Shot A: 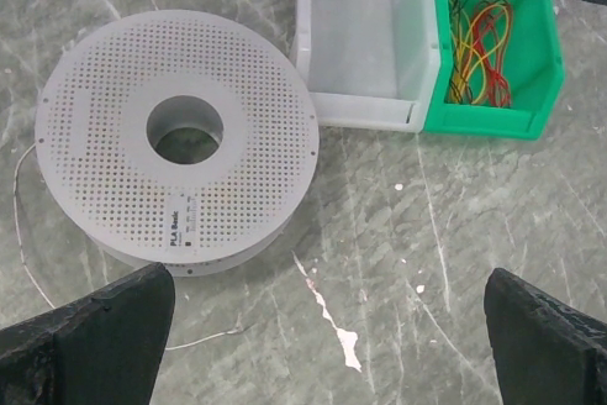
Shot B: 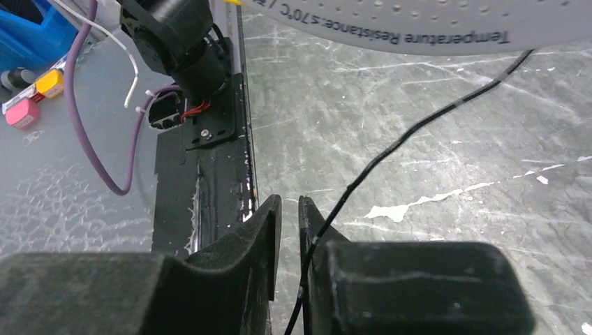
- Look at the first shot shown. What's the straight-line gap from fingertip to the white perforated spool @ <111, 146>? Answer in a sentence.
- The white perforated spool @ <111, 146> is 284 mm away.
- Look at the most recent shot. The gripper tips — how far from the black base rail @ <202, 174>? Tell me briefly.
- Close to 233 mm.
